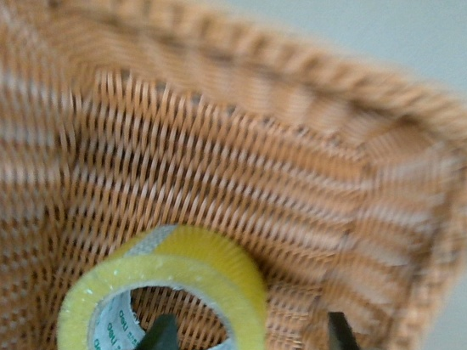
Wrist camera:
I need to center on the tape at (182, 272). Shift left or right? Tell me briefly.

Confirmed: left.

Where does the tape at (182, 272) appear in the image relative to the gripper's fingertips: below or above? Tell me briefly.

The tape at (182, 272) appears above the gripper's fingertips in the image.

